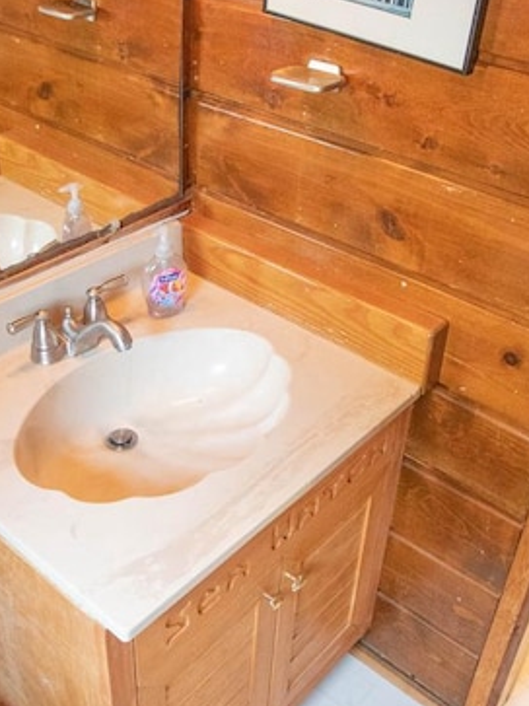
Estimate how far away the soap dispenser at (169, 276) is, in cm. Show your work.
Endpoints: (166, 224), (166, 318)
True size: about 17.2 cm
Size in pixels = 318 - 224 = 94 px
Focal length: about 810 px
Distance from the camera = focal length * true size / size in pixels = 810 * 17.2 / 94 = 148.2 cm
